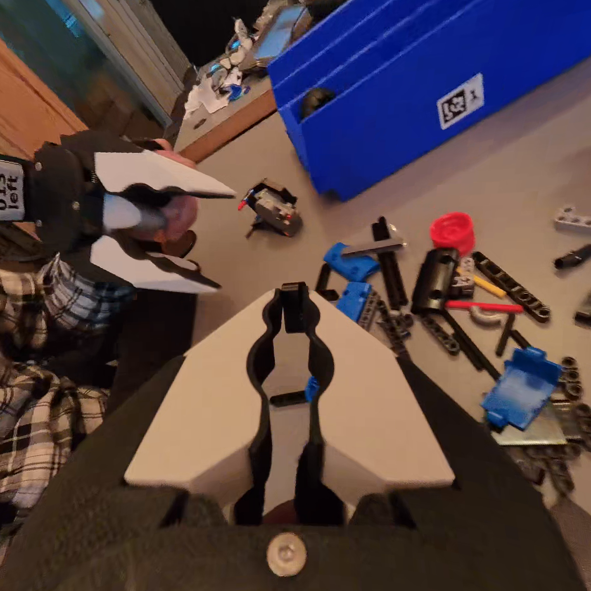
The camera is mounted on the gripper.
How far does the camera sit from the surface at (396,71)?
The distance between the lens and the surface at (396,71) is 29.3cm.
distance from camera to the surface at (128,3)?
The distance between the lens and the surface at (128,3) is 433.7cm.
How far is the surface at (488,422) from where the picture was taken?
The range from the camera to the surface at (488,422) is 18.9cm.
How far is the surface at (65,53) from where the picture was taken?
The depth of the surface at (65,53) is 348.6cm.
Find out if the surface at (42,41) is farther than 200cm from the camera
yes
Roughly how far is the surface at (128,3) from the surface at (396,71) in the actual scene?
The 3D distance between the surface at (128,3) and the surface at (396,71) comes to 563.3cm.
